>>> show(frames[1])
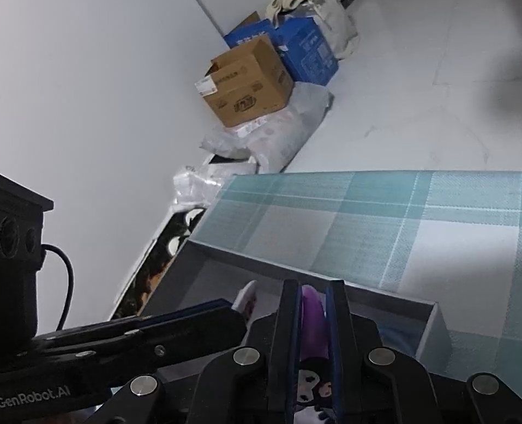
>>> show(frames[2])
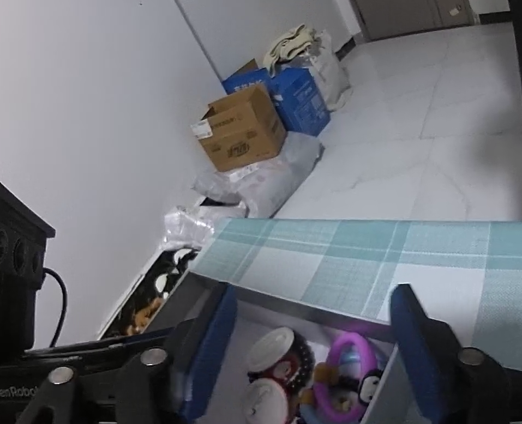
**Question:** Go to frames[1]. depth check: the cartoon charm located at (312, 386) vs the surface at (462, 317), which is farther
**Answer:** The surface at (462, 317)

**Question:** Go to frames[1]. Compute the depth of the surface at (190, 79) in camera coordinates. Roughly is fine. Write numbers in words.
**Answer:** One thousand one hundred sixty-one millimetres

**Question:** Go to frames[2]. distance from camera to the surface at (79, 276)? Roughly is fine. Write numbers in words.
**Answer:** Nine hundred sixty-three millimetres

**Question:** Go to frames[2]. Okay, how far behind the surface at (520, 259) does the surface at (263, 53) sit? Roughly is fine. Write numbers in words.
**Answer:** One thousand three hundred forty-six millimetres

